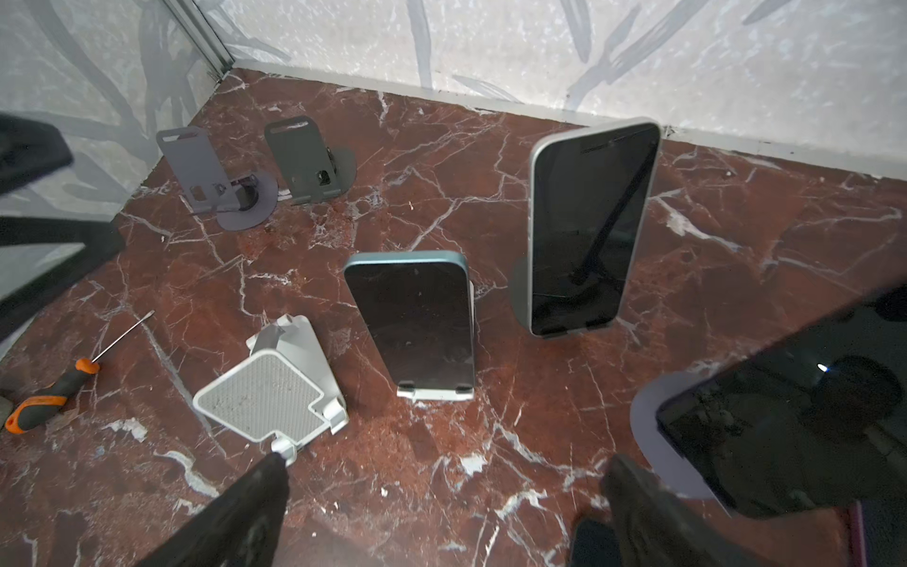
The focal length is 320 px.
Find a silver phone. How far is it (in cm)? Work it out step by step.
Pixel: (588, 226)
Edge pixels: (561, 335), (600, 123)
Apparent span = sqrt((600 - 561)^2 + (335 - 123)^2) = 216 px
Physical span ≈ 14.7 cm
Depth = focal length * physical span / apparent span = 320 * 14.7 / 216 = 21.8 cm
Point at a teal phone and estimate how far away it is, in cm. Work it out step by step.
Pixel: (416, 323)
Edge pixels: (367, 328), (474, 325)
Apparent span = sqrt((474 - 367)^2 + (328 - 325)^2) = 107 px
Physical span ≈ 7.2 cm
Depth = focal length * physical span / apparent span = 320 * 7.2 / 107 = 21.5 cm
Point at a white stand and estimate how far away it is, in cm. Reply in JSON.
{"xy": [434, 392], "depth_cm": 28.2}
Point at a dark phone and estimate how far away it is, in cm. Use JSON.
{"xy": [795, 407], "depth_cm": 16.1}
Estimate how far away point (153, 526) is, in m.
0.282
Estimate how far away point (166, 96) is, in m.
0.516
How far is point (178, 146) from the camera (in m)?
0.327
